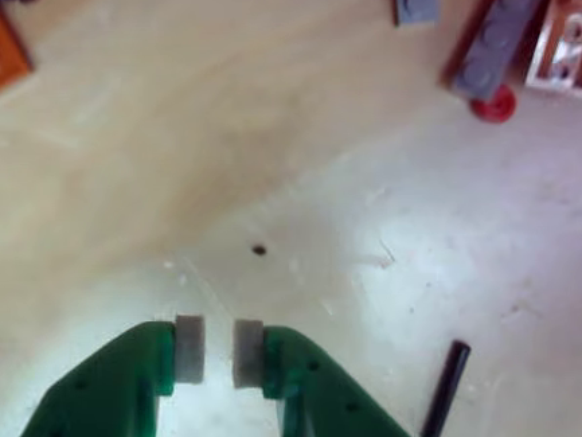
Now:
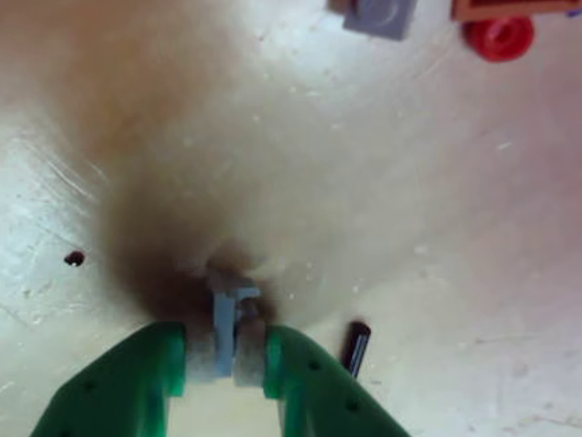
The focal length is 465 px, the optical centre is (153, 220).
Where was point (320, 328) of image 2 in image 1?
hidden
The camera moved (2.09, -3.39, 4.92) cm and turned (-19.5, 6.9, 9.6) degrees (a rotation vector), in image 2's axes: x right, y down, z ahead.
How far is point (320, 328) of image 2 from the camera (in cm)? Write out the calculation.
Same point in image 1: hidden, so can't triangulate
Depth: about 14.6 cm
